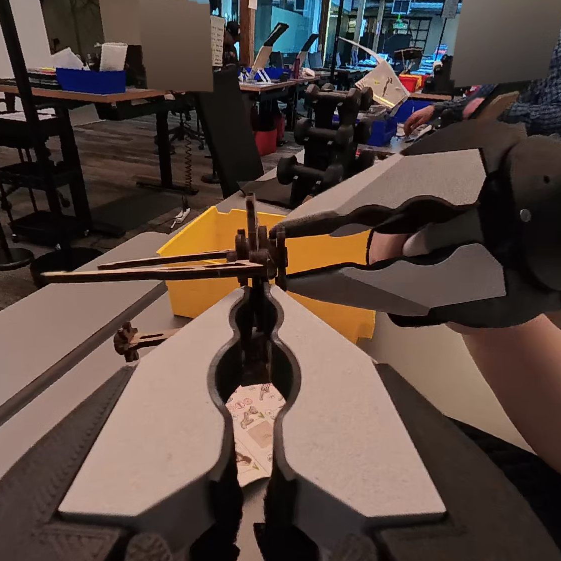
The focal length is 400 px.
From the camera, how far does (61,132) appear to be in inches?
88.66

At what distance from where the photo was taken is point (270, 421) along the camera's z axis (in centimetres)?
41.4

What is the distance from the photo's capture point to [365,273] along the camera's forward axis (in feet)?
0.53

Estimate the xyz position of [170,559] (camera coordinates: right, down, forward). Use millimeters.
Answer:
(-16, 41, 53)

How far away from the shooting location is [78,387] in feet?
1.42

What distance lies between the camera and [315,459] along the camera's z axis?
70 millimetres

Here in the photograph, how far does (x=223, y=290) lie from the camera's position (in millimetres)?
537

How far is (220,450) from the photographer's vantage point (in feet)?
0.23

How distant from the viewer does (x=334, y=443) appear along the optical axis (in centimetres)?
7.4

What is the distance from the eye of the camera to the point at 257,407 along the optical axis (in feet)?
1.41

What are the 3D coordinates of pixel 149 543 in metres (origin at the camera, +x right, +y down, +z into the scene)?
(-0.020, 0.039, 0.054)

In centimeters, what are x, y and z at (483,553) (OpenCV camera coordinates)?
(3.0, 4.1, 5.6)
